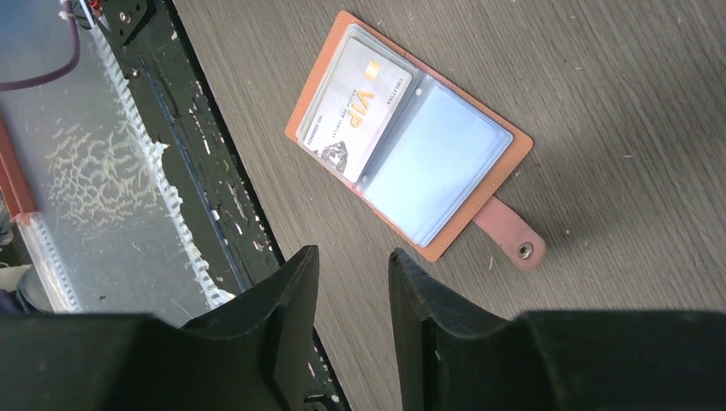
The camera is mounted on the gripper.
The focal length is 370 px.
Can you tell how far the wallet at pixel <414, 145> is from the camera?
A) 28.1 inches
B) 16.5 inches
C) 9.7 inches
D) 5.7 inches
C
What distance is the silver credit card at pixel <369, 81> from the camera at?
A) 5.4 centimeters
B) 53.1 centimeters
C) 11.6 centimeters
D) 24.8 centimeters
D
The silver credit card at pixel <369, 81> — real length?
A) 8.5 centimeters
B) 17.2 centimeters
A
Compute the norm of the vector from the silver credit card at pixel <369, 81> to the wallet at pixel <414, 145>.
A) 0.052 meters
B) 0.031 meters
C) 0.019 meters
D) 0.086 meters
A
